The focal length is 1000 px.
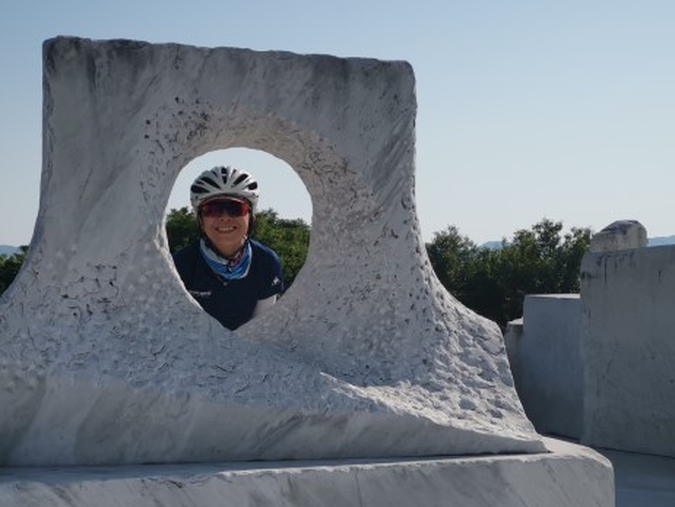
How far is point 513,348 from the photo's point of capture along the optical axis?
10.0m

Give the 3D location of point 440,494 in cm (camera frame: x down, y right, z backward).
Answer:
(79, 34, -326)

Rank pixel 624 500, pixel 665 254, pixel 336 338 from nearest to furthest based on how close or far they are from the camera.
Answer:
pixel 336 338 < pixel 624 500 < pixel 665 254

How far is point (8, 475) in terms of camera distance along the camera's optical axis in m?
3.09

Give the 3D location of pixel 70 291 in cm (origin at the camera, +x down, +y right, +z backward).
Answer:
(13, -93, -343)

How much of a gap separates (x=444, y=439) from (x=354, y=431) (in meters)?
0.32

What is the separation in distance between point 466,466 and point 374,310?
0.81 metres

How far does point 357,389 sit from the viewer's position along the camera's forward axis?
11.6ft

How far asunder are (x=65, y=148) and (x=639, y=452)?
6.13 metres

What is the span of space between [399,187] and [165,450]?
1361mm

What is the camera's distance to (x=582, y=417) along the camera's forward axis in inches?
345

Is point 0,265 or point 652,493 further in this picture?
point 0,265

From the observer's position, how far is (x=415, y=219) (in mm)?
3940

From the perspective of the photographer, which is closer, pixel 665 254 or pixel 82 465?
pixel 82 465

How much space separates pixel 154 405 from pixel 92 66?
118 cm

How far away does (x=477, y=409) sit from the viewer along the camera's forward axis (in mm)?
3681

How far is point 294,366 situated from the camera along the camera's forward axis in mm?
3586

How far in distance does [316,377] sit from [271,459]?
0.34 m

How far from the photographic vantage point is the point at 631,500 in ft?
20.9

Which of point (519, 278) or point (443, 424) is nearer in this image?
point (443, 424)

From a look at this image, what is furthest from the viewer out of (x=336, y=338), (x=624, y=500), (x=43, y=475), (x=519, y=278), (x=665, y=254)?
(x=519, y=278)

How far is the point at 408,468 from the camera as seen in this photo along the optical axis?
127 inches

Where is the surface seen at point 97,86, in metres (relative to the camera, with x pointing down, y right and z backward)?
(-0.57, -0.83, -3.47)
